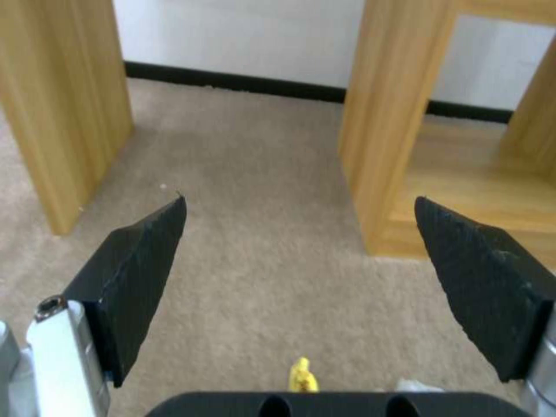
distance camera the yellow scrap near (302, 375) About 41.9 cm.
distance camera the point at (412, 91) About 46.3 cm.
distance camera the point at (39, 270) About 49.6 cm.
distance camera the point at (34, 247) About 52.3 cm.
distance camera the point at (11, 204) About 58.0 cm.
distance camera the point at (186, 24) About 93.5 cm.
